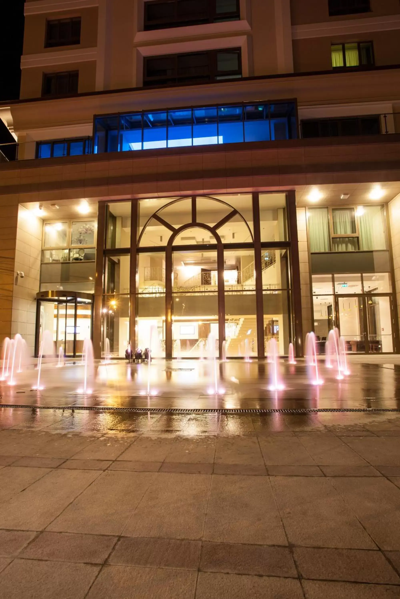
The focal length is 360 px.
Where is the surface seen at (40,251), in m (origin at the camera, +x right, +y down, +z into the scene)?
(-10.72, -3.22, 23.95)

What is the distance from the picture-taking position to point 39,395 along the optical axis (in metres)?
8.91

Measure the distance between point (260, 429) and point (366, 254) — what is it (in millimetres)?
19679

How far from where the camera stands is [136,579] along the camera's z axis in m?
2.20

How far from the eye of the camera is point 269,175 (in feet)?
67.6

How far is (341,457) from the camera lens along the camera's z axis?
427 centimetres

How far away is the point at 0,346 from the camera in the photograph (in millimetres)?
20438

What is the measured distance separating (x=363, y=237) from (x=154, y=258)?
43.2ft

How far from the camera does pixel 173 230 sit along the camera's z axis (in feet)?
72.7

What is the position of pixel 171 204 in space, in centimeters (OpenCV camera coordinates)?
(-180, -595, 2225)

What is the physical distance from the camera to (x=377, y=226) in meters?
22.4

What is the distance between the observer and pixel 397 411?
6.62m

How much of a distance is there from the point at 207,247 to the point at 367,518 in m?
19.6

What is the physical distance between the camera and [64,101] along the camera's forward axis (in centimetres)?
2330

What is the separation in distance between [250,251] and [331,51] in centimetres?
1439

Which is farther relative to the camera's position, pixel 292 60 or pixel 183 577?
pixel 292 60

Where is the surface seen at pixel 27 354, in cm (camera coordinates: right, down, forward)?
(-1041, 333, 2158)

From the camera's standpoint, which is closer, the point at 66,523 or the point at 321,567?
the point at 321,567

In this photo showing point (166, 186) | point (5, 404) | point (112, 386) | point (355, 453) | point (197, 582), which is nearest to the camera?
point (197, 582)

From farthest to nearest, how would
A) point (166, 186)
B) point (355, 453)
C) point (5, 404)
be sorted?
point (166, 186), point (5, 404), point (355, 453)

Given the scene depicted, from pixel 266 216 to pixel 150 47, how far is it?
1410cm

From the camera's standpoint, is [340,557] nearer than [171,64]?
Yes

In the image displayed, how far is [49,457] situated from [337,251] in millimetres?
21425
